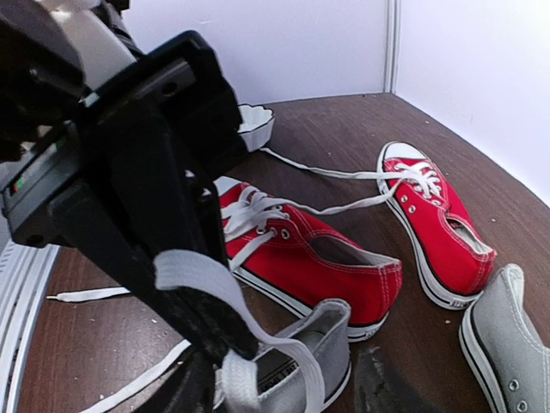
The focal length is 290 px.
### Suppose the lens is sharp at the distance of the red sneaker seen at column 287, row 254. Is the grey shoe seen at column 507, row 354 blurry from being behind the focus or in front of the focus?
a. behind the focus
b. in front of the focus
b

### Would the grey shoe survive a crop that discards everything to the left of the gripper?
a. yes
b. no
a

### In the camera's view, should the gripper head right or left to get from the red sneaker to the grey shoe?
a. right
b. left
a

### Suppose a leash fixed at the camera lets a toy go as far as the red sneaker at most. Could the toy get to the grey shoe?
a. yes
b. no
a

